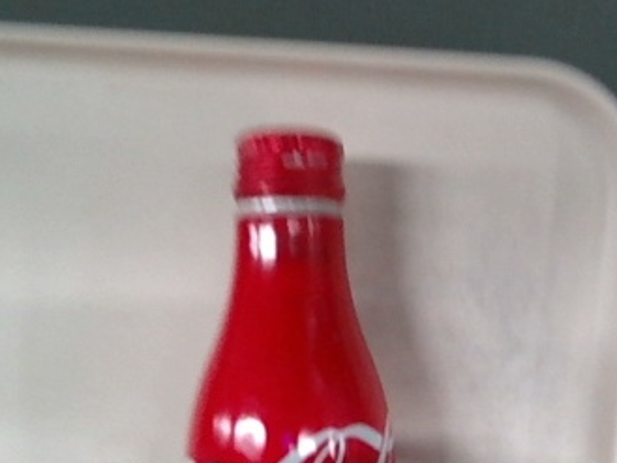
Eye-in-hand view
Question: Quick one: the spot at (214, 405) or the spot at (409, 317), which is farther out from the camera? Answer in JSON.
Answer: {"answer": "spot at (409, 317)"}

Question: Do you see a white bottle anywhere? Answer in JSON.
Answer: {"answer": false}

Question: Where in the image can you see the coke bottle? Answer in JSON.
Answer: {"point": [291, 441]}

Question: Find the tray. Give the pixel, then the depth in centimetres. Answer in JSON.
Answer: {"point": [516, 252], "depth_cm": 20.5}

